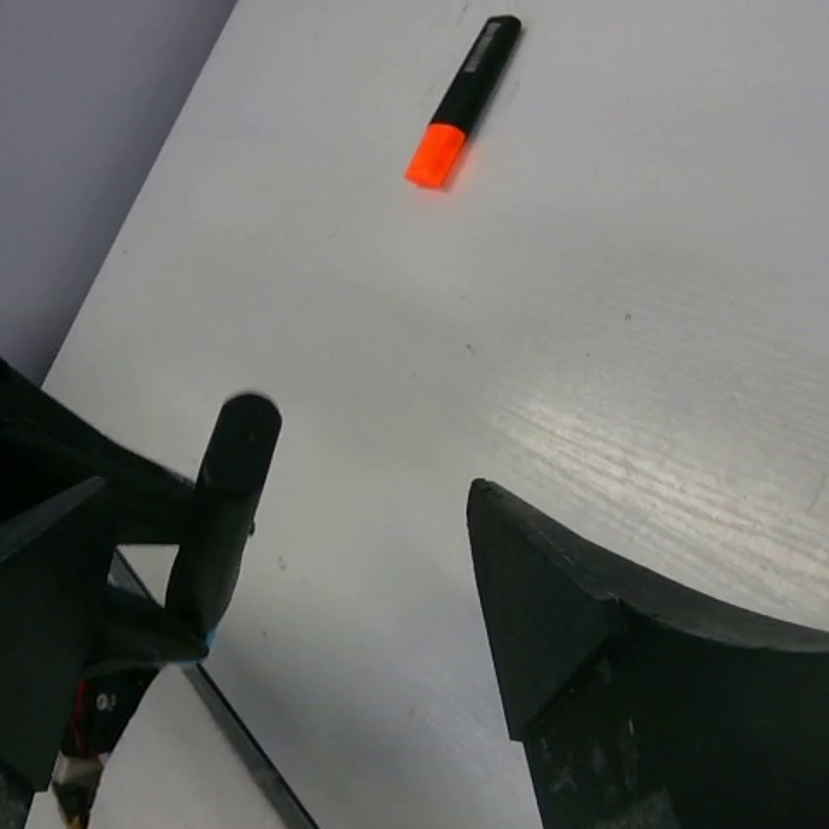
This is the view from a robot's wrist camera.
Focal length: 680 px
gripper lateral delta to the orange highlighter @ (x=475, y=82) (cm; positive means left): -9.4
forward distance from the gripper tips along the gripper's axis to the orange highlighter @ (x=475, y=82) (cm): 30.5
